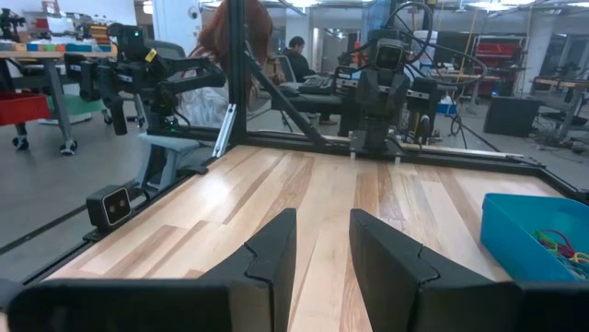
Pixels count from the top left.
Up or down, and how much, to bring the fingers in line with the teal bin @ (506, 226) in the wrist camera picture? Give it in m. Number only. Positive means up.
-0.138

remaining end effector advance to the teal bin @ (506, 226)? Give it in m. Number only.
0.219

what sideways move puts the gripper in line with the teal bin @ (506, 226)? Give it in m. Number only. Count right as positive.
0.248

